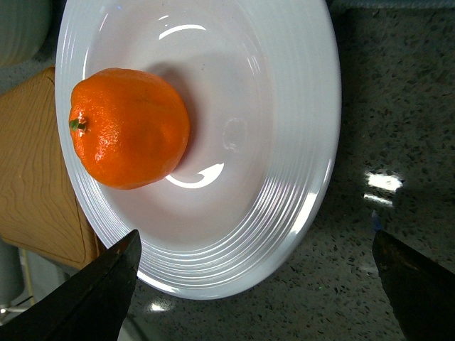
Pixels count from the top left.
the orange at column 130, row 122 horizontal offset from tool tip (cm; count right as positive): -5.9
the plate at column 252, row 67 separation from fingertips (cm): 9.4
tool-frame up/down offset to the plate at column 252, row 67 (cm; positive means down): -4.4
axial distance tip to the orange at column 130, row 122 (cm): 6.5
